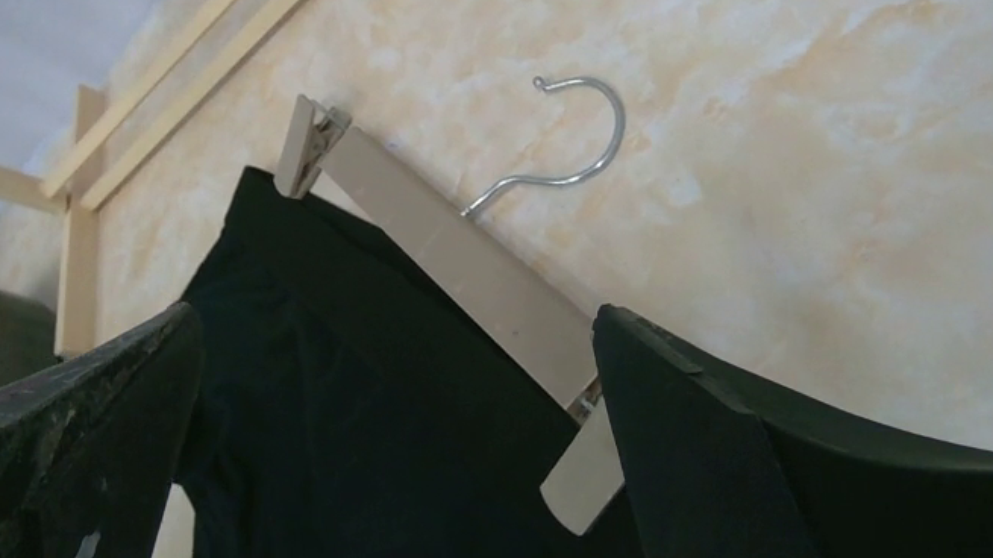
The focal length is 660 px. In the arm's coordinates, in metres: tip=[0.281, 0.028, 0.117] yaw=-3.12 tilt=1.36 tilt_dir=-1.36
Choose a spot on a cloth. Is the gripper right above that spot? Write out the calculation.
Cloth: at (379, 438)
Going straight down, the gripper lands at: (617, 388)
Gap right in the image ≈ -0.107 m
Gap up in the image ≈ -0.009 m
Image right, in the arm's axes = (cos(yaw), sin(yaw)) = (cos(-3.12), sin(-3.12)) = (-1.000, -0.022)
Image up, in the arm's axes = (-sin(yaw), cos(yaw)) = (0.022, -1.000)
Move = gap right × image right + gap up × image up = -0.107 × (-1.000, -0.022) + (-0.009) × (0.022, -1.000) = (0.107, 0.011) m
Goal = tip + move = (0.281, 0.028) + (0.107, 0.011) = (0.388, 0.039) m
Distance to move = √(0.107² + 0.011²) = 0.108 m
Lined up (within 0.02 m)? 0.108 ≥ 0.02, so no
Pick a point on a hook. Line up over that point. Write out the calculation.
Hook: at (593, 82)
Going straight down, the gripper lands at: (617, 388)
Gap right in the image ≈ 0.008 m (as if seen from straight overhead; perspective puts the point's pixel left of the landing spot)
Gap up in the image ≈ 0.122 m
Image right, in the arm's axes = (cos(yaw), sin(yaw)) = (cos(-3.12), sin(-3.12)) = (-1.000, -0.022)
Image up, in the arm's axes = (-sin(yaw), cos(yaw)) = (0.022, -1.000)
Move = gap right × image right + gap up × image up = 0.008 × (-1.000, -0.022) + 0.122 × (0.022, -1.000) = (-0.005, -0.122) m
Goal = tip + move = (0.281, 0.028) + (-0.005, -0.122) = (0.276, -0.094) m
Distance to move = √((-0.005)² + (-0.122)²) = 0.122 m
Lined up before moving (within 0.02 m)? 0.122 ≥ 0.02, so no
